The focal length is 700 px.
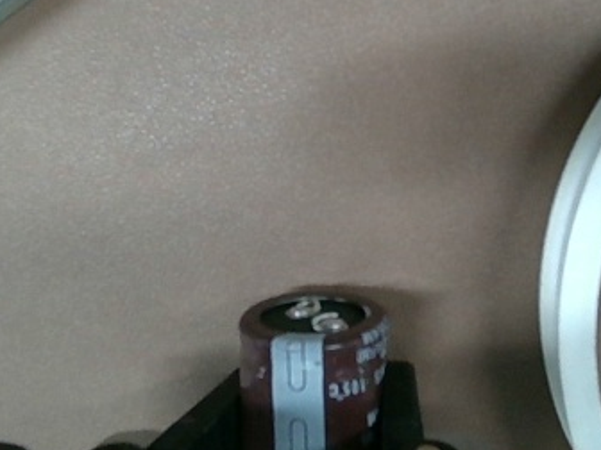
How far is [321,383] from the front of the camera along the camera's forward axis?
0.420 ft

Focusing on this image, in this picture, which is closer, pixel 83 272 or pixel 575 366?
pixel 575 366

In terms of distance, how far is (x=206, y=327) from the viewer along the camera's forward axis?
0.166m

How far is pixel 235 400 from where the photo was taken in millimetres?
145

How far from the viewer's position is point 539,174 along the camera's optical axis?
0.145 metres

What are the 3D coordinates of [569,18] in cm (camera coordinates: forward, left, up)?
(13.8, -5.6, 4.3)

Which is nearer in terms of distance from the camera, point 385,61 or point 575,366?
point 575,366

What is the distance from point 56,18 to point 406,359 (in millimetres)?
112

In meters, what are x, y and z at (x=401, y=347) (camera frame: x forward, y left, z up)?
(0.158, -0.023, -0.027)

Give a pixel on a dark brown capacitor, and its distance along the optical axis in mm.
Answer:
[315,388], 128 mm

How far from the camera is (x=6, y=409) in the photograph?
18.1cm

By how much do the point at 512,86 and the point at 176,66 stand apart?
75 millimetres

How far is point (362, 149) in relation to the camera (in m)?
0.151

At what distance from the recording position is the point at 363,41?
0.147 metres

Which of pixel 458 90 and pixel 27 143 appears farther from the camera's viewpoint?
pixel 27 143

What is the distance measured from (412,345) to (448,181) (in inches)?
1.50

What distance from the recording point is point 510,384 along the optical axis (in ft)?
0.505

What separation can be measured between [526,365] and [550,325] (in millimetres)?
14
